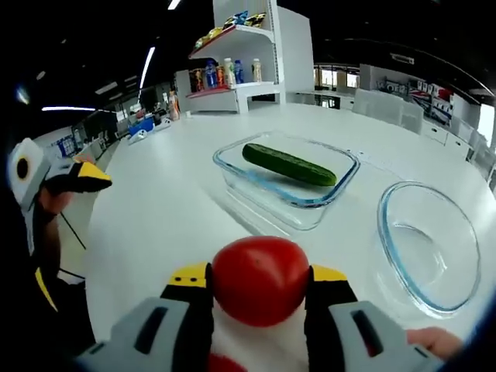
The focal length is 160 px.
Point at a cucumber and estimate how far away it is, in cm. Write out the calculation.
Location: (267, 158)
Edges: (286, 175), (292, 156)
Span in pixels = √((292 - 286)² + (175 - 156)²) = 20 px
Actual span ≈ 3.1 cm
Depth = focal length × actual span / span in pixels = 160 × 3.1 / 20 = 24.8 cm
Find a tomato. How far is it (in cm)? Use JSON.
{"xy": [259, 271], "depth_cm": 7.8}
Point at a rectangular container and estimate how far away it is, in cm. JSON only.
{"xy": [295, 212], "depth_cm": 21.3}
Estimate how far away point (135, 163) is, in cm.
45.4
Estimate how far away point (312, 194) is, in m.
0.235
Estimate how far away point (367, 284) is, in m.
0.114
